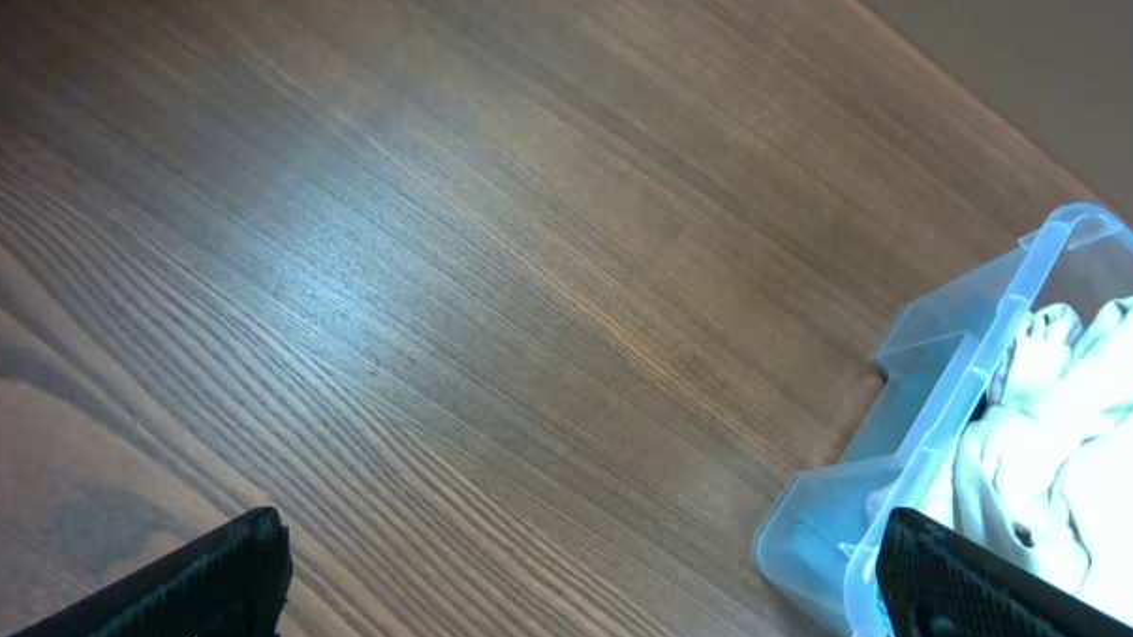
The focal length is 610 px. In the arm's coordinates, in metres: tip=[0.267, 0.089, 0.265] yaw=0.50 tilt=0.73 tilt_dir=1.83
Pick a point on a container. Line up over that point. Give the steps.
Container: at (1083, 264)
Where the gripper would land: (486, 494)
Error right in the picture ≈ 0.330 m
Error up in the picture ≈ 0.131 m
Picture right, in the arm's axes = (cos(yaw), sin(yaw)) = (cos(0.50), sin(0.50)) = (0.878, 0.479)
Picture up, in the arm's axes = (-sin(yaw), cos(yaw)) = (-0.479, 0.878)
Move = error right × picture right + error up × picture up = 0.330 × (0.878, 0.479) + 0.131 × (-0.479, 0.878) = (0.227, 0.273) m
Target = tip + move = (0.267, 0.089) + (0.227, 0.273) = (0.494, 0.362) m
Distance to move = √(0.227² + 0.273²) = 0.355 m
Lined up before moving (within 0.02 m)? 0.355 ≥ 0.02, so no
